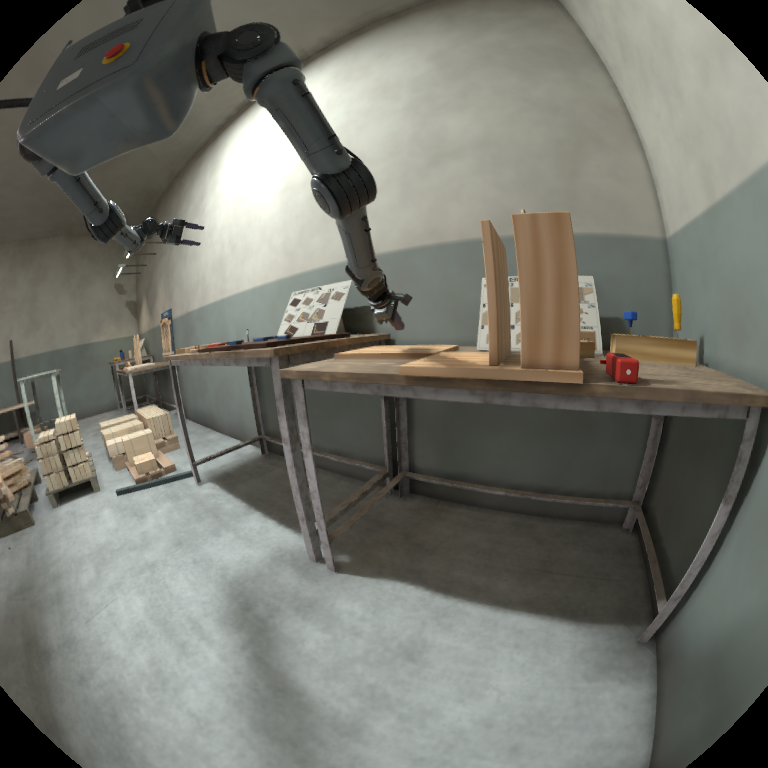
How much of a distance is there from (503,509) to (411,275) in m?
1.149

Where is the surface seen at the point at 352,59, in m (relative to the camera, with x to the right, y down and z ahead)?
(-0.202, -2.080, 1.043)

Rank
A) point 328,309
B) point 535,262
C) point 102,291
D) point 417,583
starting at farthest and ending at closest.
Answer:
point 102,291 → point 328,309 → point 417,583 → point 535,262

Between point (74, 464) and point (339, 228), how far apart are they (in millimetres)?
2247

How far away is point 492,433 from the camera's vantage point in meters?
1.182

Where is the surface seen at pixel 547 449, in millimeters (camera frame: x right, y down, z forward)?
(674, 270, 1065)

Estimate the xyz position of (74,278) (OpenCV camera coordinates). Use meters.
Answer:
(-5.034, -1.716, 2.633)

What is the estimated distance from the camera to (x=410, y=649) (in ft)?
1.943

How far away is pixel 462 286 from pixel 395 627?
125.2 cm

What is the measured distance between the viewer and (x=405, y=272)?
1239 millimetres

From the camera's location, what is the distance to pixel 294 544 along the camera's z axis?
1084 millimetres

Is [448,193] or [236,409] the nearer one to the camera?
[448,193]

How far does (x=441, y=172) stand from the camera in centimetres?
104.0

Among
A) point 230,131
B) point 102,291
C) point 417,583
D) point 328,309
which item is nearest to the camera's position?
point 417,583

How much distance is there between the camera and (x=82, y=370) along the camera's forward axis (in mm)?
2983

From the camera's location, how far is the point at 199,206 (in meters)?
2.113

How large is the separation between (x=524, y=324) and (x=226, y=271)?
225.5cm

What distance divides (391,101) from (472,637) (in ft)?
7.460

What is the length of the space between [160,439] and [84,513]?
103.7 centimetres

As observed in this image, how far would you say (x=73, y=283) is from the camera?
263.5cm

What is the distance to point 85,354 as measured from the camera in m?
3.016

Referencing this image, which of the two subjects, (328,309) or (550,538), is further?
(328,309)

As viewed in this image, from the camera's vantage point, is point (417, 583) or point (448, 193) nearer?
point (417, 583)
